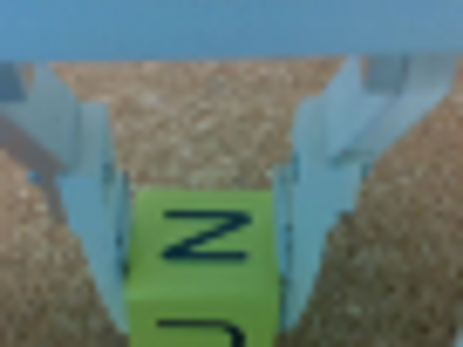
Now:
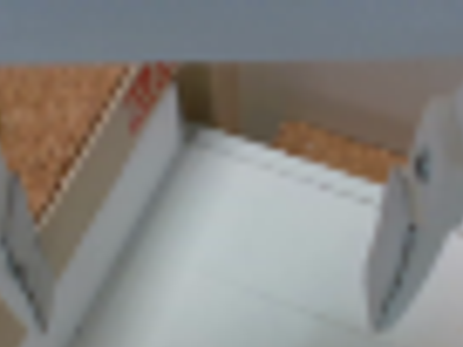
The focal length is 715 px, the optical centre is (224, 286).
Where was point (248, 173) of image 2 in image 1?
out of view
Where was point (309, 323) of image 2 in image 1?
out of view
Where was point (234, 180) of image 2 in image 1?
out of view
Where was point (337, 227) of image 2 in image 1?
out of view
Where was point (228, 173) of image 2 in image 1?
out of view
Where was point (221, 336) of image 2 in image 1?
out of view
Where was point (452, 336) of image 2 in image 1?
out of view
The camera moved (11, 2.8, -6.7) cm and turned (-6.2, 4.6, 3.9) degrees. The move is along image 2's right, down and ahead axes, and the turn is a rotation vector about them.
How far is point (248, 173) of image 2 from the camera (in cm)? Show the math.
Same point in image 1: out of view, so can't triangulate
Depth by eye ≈ 40.6 cm
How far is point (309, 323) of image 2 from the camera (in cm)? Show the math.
Same point in image 1: out of view, so can't triangulate
Depth by eye ≈ 36.4 cm
